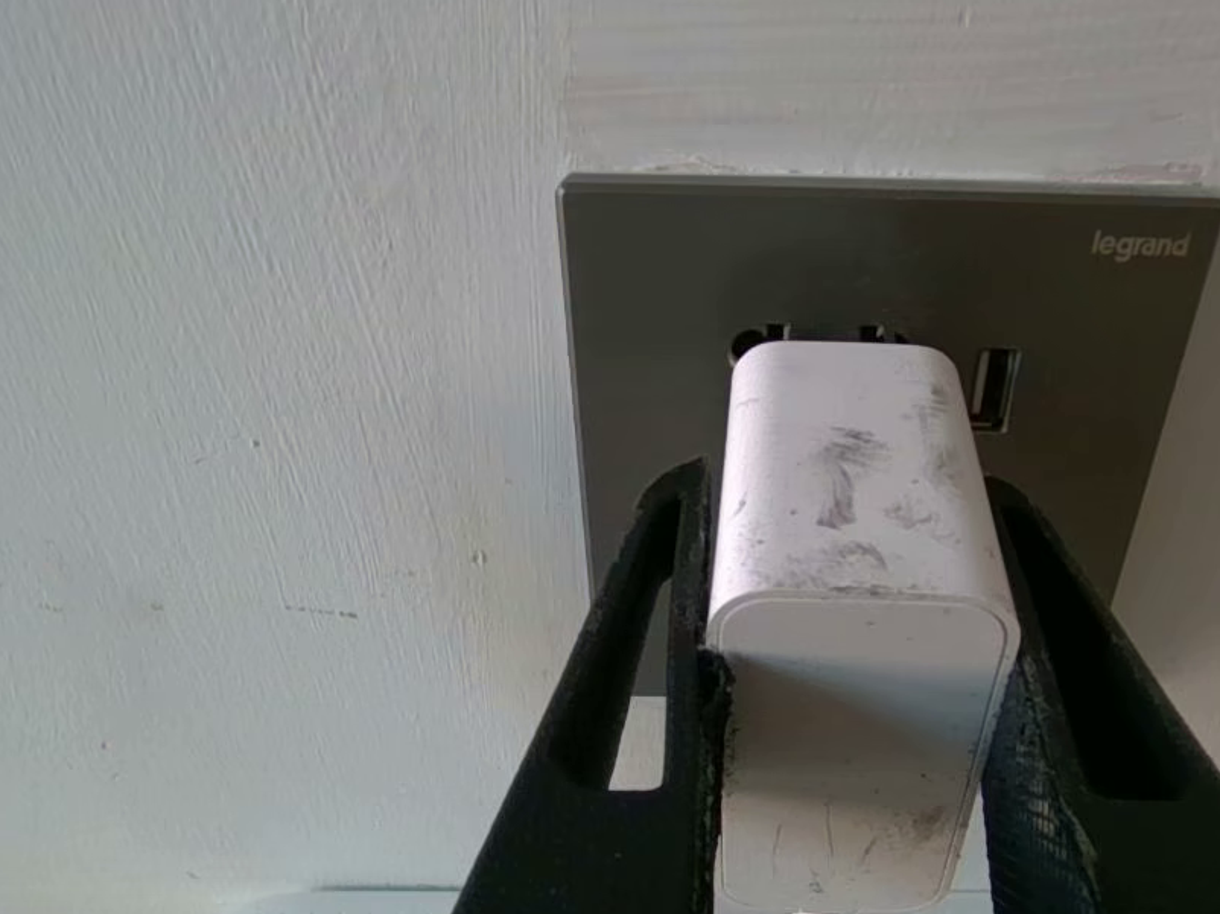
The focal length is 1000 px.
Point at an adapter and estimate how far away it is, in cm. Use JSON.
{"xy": [858, 589], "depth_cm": 9.4}
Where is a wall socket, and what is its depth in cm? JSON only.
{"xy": [1114, 361], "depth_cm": 14.1}
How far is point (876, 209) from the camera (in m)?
0.131
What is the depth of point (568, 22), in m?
0.126
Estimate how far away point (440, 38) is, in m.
0.128
